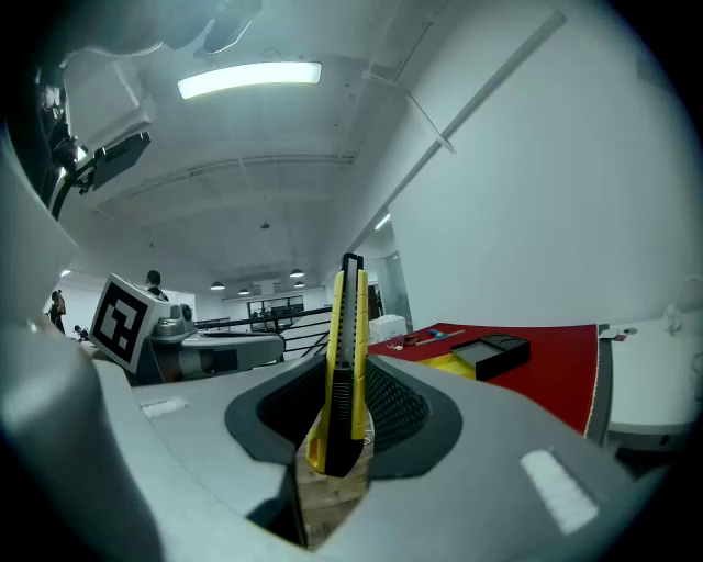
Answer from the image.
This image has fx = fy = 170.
Q1. I need to know: is the point at <267, 153> over 0.9 meters from the camera?
A1. Yes.

Q2. How long would a straight line from the yellow utility knife near <346, 350> to the point at <400, 136> be in m? Answer in a sentence.
A2. From the yellow utility knife near <346, 350> to the point at <400, 136> it is 2.17 meters.

Q3. How far does the yellow utility knife near <346, 350> lie from the point of view of this shot in m? Answer in a sentence.
A3. From the look of it, the yellow utility knife near <346, 350> is 0.11 meters from the camera.

Q4. From the camera's viewpoint, is the point at <400, 136> closer in than the point at <448, 358>?
A4. No.

